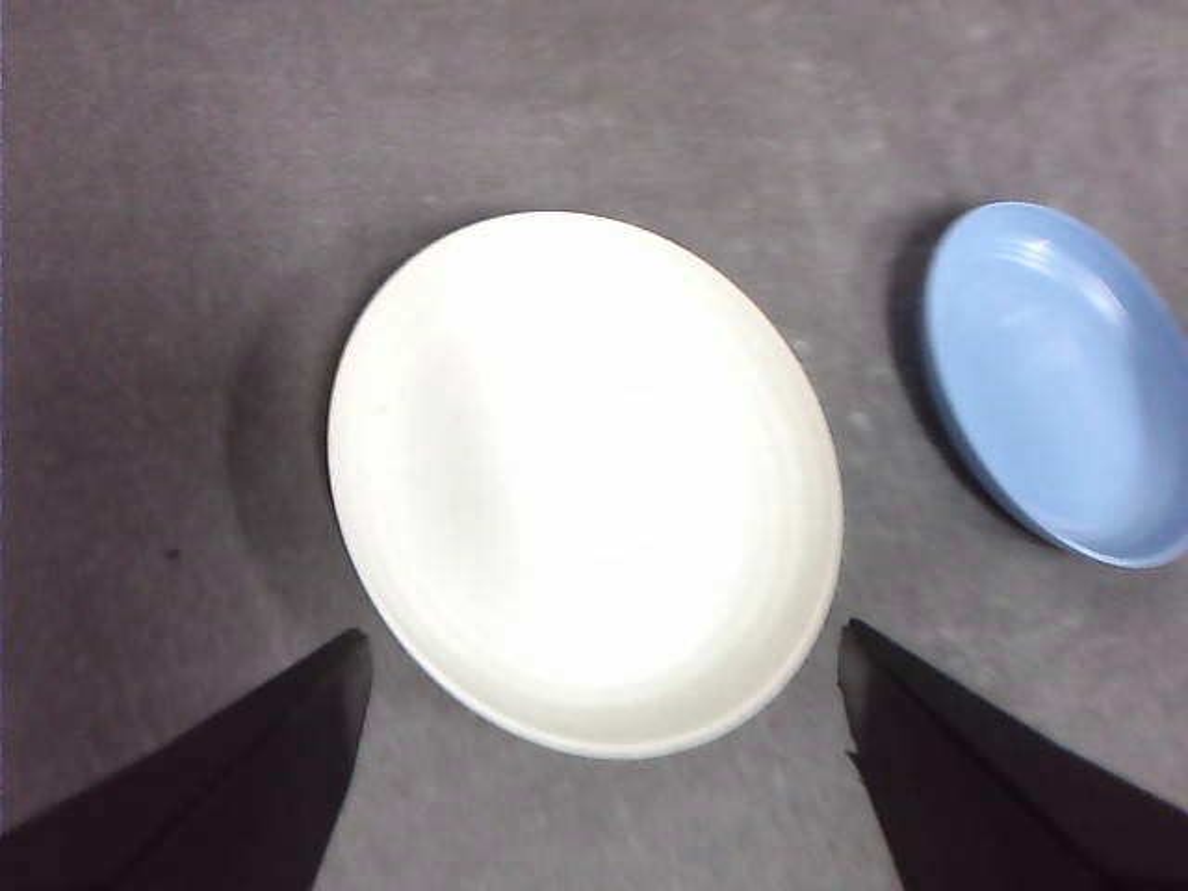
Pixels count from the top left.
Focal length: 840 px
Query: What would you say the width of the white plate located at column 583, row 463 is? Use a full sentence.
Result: The real-world width of the white plate located at column 583, row 463 is close to 0.204 m.
